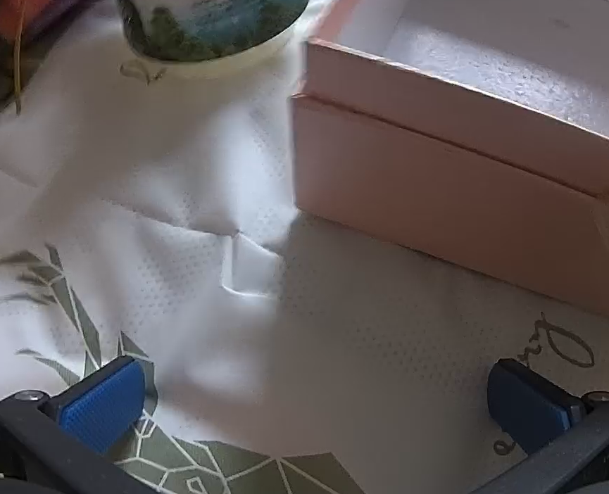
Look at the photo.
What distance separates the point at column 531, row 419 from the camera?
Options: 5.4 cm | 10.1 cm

10.1 cm

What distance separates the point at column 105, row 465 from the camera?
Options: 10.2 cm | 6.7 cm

6.7 cm

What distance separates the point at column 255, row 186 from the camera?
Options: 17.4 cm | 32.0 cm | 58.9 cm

17.4 cm

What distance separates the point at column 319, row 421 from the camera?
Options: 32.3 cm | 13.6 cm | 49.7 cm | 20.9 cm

13.6 cm

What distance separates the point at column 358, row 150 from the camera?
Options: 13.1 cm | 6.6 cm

13.1 cm

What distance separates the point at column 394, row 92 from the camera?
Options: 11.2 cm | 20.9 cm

11.2 cm

